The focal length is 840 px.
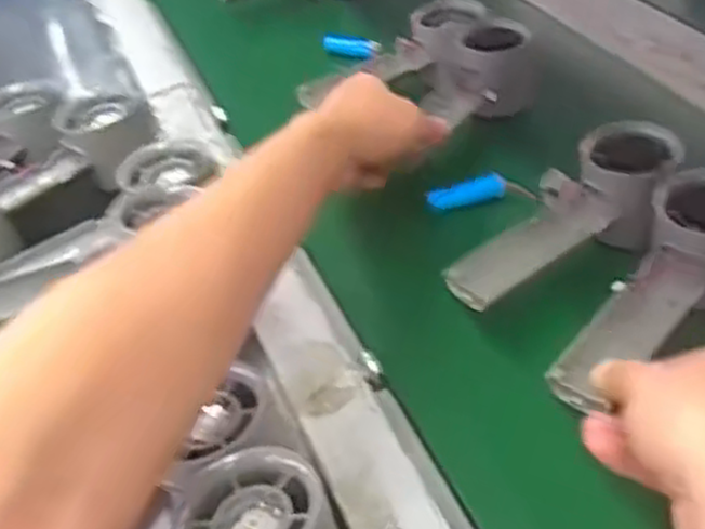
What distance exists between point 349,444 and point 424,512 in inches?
2.17

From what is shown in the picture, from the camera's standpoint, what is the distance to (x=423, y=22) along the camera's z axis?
2.133 ft

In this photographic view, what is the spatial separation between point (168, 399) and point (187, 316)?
0.03 m

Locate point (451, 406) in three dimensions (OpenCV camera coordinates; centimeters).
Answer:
(5.3, 7.5, 44.3)

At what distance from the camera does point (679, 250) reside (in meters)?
0.42

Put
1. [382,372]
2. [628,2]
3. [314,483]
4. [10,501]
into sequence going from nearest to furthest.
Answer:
[10,501] < [314,483] < [382,372] < [628,2]

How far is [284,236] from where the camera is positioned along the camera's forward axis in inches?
15.31

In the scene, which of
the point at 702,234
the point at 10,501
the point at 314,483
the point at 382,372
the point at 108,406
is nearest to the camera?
the point at 10,501

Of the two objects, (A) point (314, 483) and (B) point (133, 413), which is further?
(A) point (314, 483)

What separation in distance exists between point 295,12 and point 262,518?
573 millimetres

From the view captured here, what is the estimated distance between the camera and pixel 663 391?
0.973ft

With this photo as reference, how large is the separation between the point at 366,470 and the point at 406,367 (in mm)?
82

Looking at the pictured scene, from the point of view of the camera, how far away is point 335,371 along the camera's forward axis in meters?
0.45

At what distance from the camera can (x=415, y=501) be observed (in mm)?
382

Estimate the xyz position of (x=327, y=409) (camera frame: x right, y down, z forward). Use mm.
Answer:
(-12, 73, 434)

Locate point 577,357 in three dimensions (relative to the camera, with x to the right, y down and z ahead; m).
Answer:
(0.108, 0.045, 0.392)

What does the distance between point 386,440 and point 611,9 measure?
0.46 meters

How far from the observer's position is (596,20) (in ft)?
2.25

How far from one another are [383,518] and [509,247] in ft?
0.55

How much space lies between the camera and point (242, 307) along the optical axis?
1.170 ft

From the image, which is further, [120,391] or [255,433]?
[255,433]

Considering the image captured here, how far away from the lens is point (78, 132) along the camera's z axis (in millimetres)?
602

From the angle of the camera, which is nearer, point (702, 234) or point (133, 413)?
point (133, 413)
